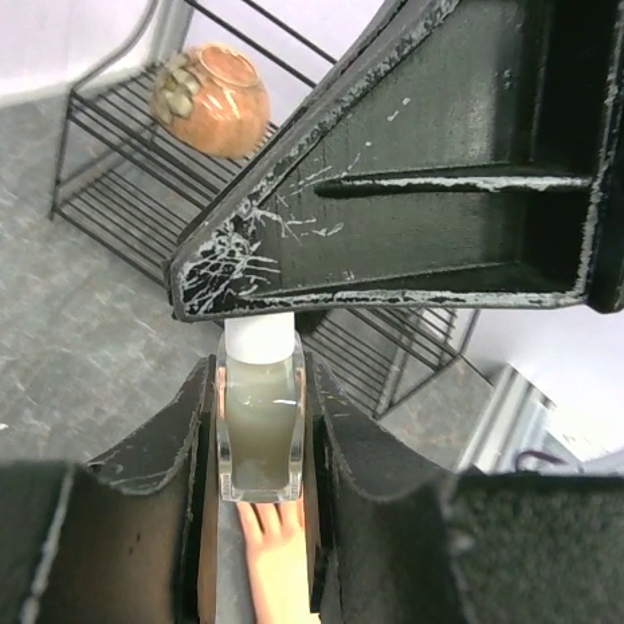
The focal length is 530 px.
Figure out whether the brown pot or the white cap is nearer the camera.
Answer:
The white cap
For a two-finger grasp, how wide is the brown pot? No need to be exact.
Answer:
0.12 metres
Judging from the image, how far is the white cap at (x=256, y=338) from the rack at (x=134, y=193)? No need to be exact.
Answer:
0.58 metres
